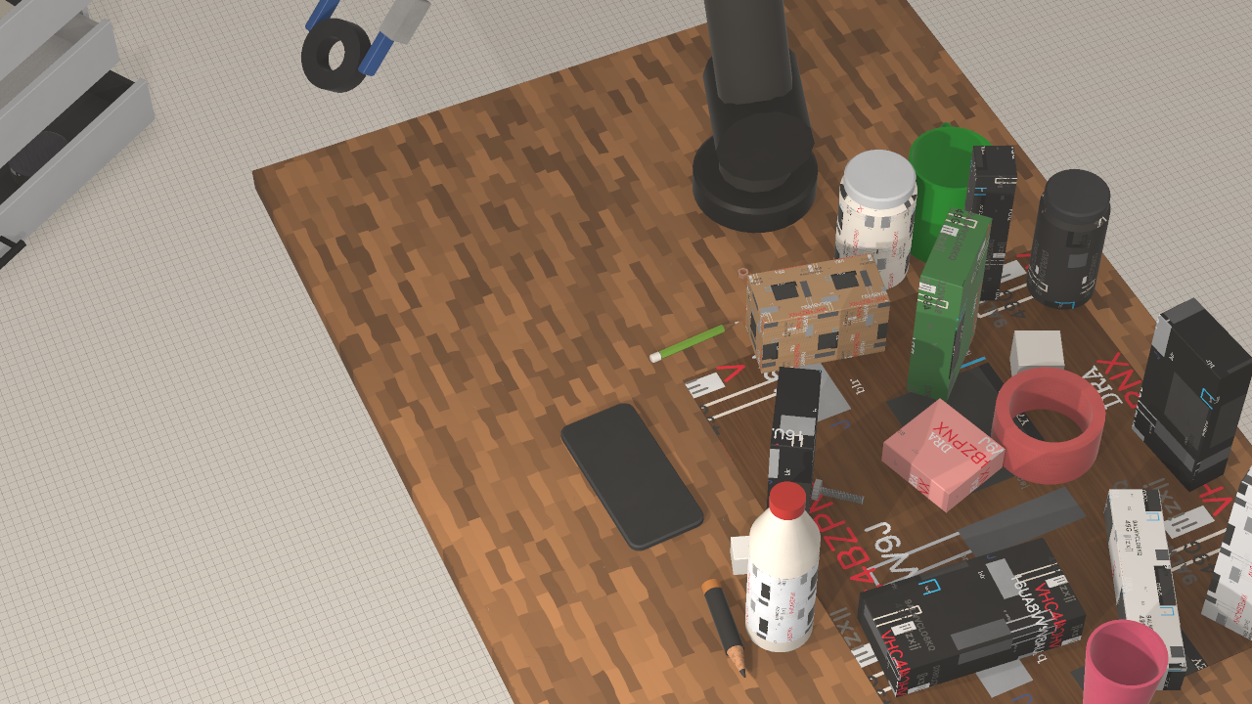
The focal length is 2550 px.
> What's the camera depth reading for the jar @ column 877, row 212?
2.39 m
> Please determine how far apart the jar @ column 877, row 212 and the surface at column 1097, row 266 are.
0.22 m
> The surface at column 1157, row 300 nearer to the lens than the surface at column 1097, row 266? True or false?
False
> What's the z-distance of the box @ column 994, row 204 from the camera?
2.37 m
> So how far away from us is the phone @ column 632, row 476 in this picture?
2.33 m
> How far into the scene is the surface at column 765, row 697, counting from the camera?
2.19 m
